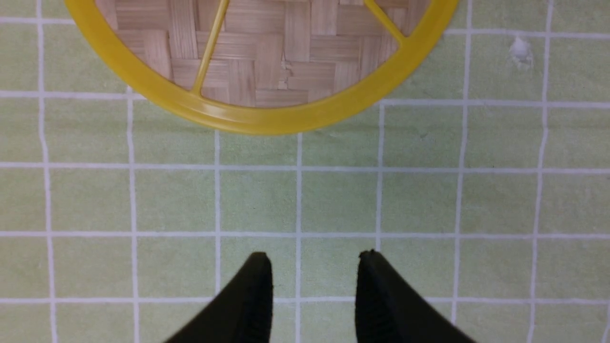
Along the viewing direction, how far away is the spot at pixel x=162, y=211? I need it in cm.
25.0 centimetres
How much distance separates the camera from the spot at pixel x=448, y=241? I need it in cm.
26.0 centimetres
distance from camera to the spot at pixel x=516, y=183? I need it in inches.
10.2 inches
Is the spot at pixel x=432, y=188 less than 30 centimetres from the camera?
Yes
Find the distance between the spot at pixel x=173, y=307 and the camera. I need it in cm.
25.6 centimetres
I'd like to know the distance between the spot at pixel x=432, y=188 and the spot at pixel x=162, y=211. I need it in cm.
15.9 centimetres
